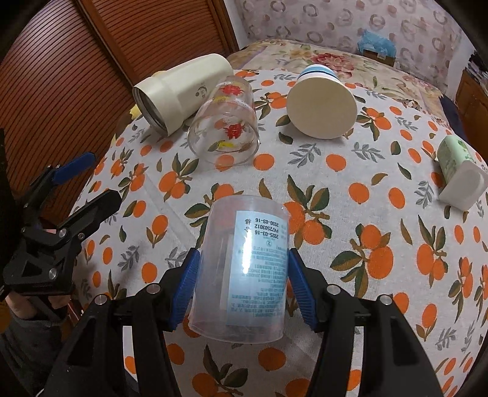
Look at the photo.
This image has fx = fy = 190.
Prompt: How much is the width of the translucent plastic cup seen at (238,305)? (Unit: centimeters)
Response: About 4.9 cm across.

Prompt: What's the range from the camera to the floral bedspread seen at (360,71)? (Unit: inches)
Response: It's 26.1 in away.

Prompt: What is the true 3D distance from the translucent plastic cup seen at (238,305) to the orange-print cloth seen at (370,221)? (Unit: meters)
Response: Roughly 0.126 m in a straight line.

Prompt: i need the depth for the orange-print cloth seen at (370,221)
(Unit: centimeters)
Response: Maybe 13.2 cm.

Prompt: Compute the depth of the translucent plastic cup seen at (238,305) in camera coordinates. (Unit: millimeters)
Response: Close to 81 mm.

